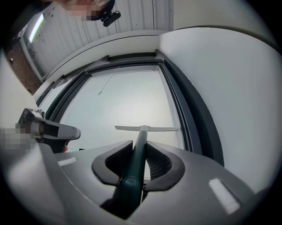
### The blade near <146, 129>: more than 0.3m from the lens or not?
Nope

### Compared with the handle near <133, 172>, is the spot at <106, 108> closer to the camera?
Nope

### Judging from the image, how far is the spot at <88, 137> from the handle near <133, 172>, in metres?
0.311

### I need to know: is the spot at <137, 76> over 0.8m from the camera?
Nope

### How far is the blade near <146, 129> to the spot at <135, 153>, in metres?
0.075

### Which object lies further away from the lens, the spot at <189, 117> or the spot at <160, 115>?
spot at <160, 115>

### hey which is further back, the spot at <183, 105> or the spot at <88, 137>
spot at <88, 137>

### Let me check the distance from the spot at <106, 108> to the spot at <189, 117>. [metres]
0.383

